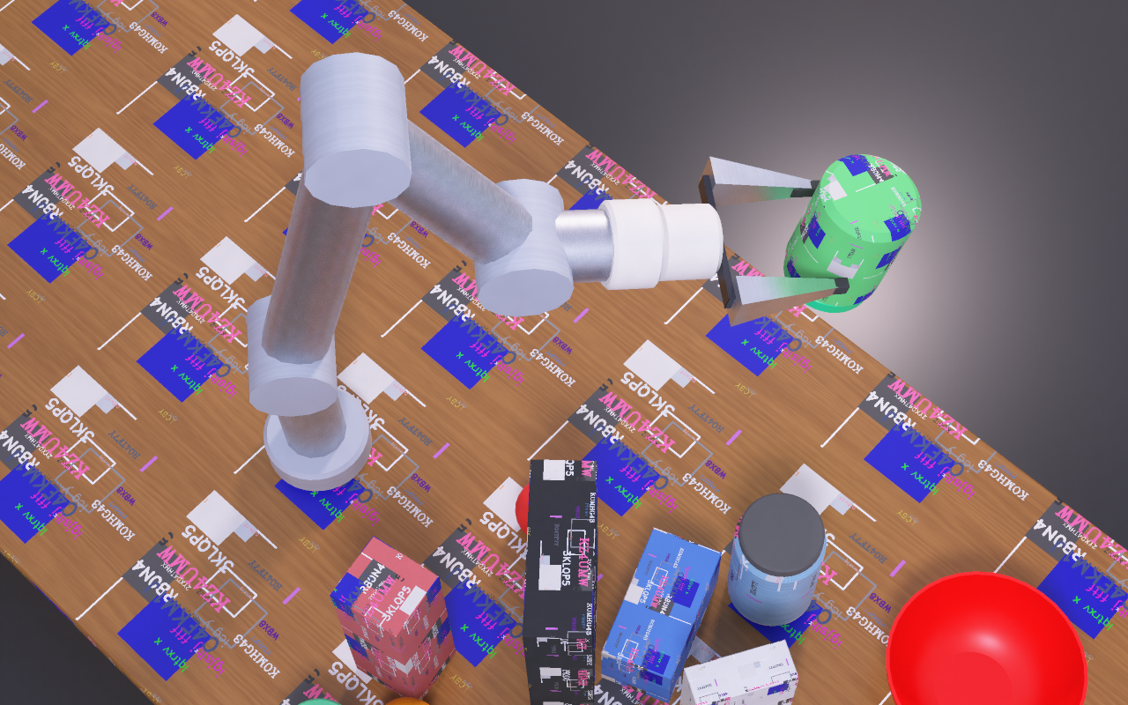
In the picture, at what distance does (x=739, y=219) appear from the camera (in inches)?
108.34

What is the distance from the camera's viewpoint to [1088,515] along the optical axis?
8.307 feet

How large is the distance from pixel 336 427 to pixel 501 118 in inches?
16.96

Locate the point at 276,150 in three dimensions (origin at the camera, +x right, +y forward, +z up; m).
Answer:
(-0.307, 2.041, 0.216)

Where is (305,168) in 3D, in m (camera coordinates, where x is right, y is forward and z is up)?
(-0.187, 1.382, 0.133)

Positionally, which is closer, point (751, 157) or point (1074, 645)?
point (1074, 645)

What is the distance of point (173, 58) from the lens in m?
2.099

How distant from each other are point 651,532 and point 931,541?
280 mm

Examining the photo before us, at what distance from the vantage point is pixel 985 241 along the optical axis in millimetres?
2727

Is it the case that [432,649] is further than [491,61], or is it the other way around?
[491,61]

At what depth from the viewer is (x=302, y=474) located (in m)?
1.830

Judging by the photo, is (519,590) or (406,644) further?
(519,590)

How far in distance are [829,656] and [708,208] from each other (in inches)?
18.20

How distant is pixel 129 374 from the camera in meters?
1.922

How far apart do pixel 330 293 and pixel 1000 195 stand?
1465mm

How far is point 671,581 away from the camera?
5.678ft

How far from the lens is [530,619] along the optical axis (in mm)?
1567
